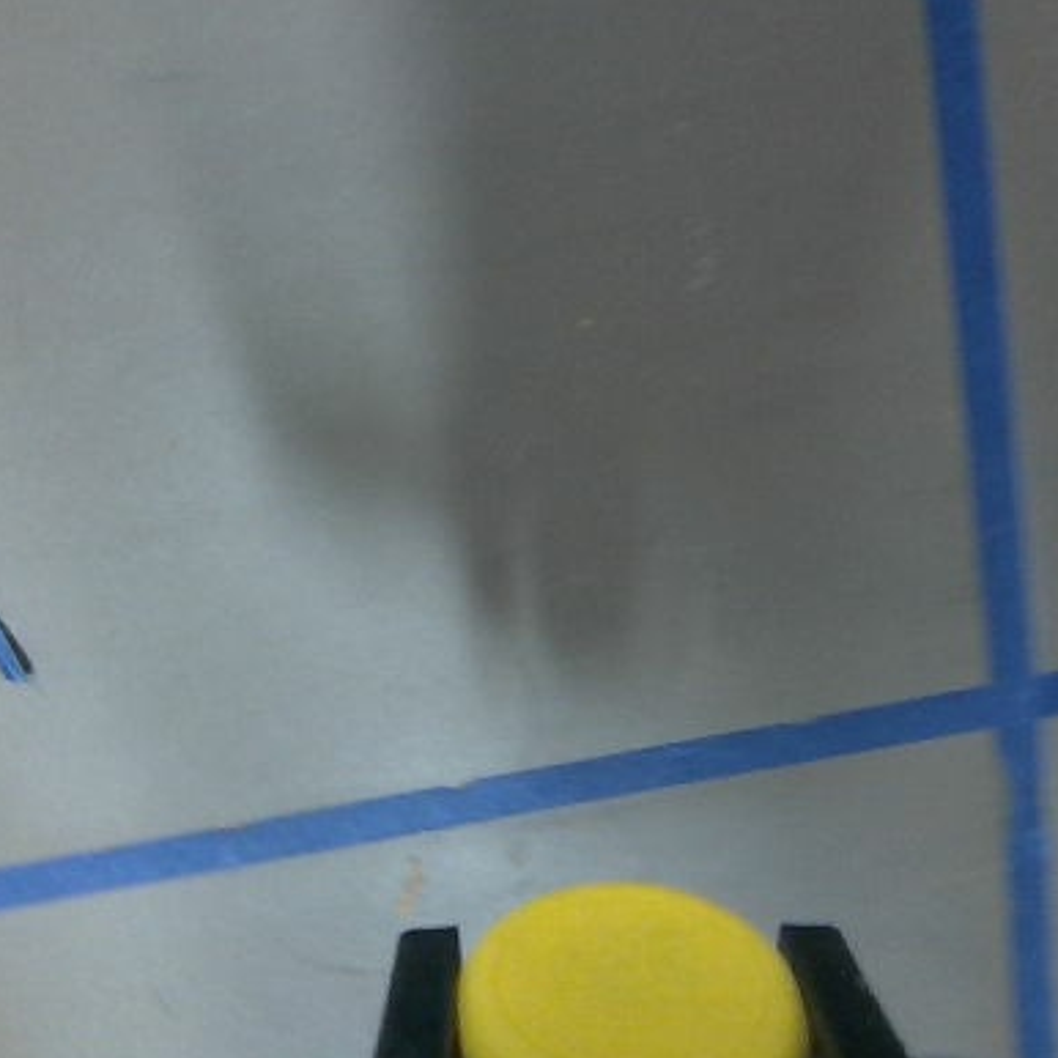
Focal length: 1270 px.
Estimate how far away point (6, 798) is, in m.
0.268
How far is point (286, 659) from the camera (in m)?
0.262
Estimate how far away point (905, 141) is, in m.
0.239
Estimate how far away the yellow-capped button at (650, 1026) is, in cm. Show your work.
True size ≈ 3.8 cm
Endpoints: (459, 1026), (807, 1026)
Size in the image = 807 - 459 = 348 px
Distance from the camera = focal length · true size / size in the image = 1270 · 3.8 / 348 = 13.9 cm
